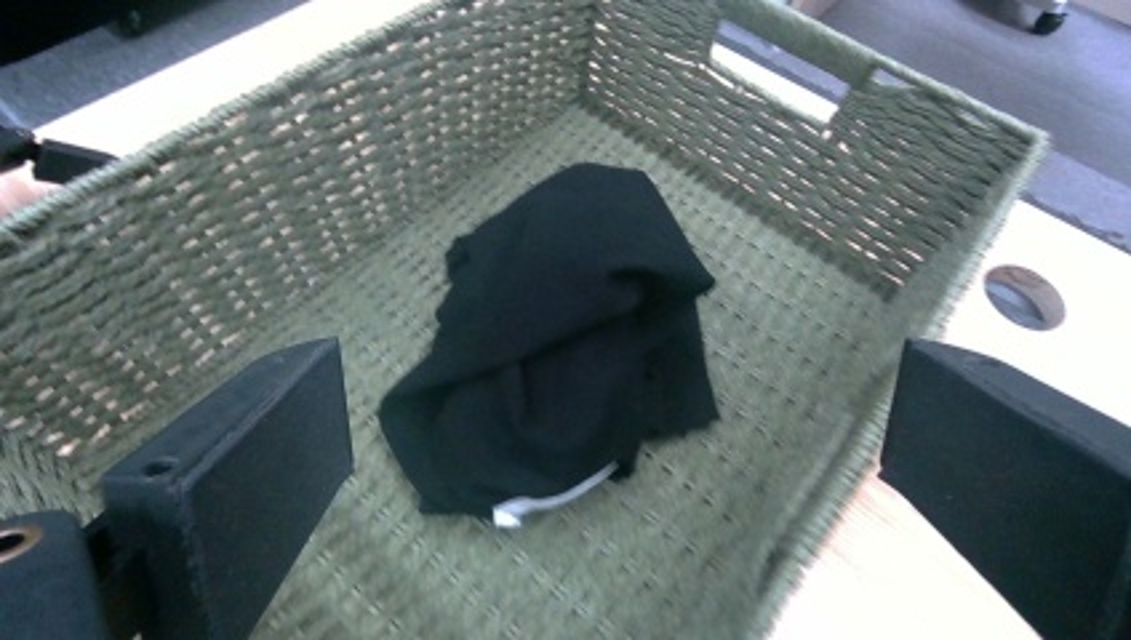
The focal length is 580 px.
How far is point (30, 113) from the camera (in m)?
1.266
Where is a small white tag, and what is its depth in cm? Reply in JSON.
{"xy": [521, 505], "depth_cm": 23.9}
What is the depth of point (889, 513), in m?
0.279
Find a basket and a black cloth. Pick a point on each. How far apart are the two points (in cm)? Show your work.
Basket: at (252, 238), depth ≈ 26.9 cm
Black cloth: at (558, 377), depth ≈ 23.5 cm
Difference in the image plane ≈ 15.5 cm
Depth difference = 26.9 - 23.5 = 3.4 cm
Total distance = sqrt(difference in the image plane^2 + depth difference^2) = sqrt(15.5^2 + 3.4^2) = 15.9 cm
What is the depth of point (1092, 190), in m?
1.292
